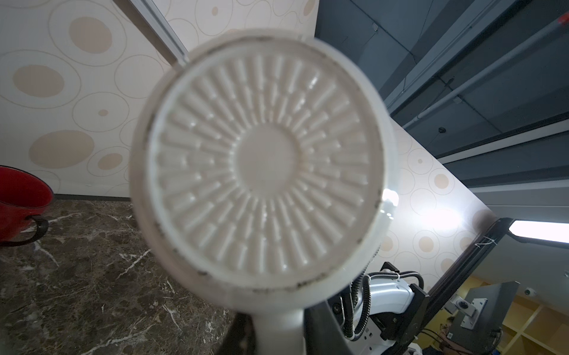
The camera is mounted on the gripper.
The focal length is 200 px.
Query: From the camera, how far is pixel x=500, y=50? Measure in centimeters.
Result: About 201 centimeters.
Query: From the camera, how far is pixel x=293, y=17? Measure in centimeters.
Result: About 68 centimeters.
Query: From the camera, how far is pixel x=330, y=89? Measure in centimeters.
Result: About 6 centimeters.
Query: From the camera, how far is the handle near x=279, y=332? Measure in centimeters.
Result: About 6 centimeters.
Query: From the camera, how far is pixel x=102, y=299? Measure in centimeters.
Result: About 37 centimeters.
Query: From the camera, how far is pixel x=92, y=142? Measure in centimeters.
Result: About 47 centimeters.
